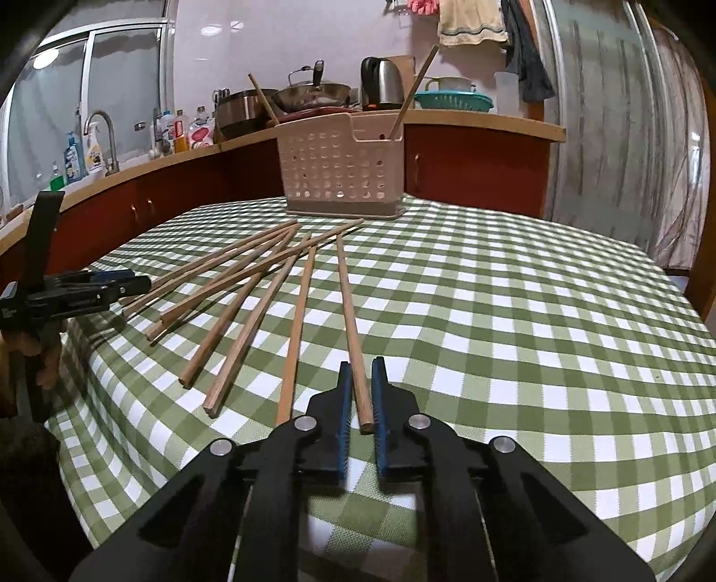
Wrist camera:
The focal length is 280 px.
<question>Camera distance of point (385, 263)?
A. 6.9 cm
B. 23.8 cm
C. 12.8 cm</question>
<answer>B. 23.8 cm</answer>
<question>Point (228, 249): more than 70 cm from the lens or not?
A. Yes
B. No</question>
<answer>B. No</answer>
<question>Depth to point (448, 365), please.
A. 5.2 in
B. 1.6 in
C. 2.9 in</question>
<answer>A. 5.2 in</answer>
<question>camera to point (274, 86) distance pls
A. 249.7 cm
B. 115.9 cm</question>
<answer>B. 115.9 cm</answer>
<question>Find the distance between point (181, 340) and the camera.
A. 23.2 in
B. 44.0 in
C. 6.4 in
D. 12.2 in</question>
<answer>C. 6.4 in</answer>
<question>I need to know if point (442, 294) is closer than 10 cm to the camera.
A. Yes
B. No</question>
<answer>B. No</answer>
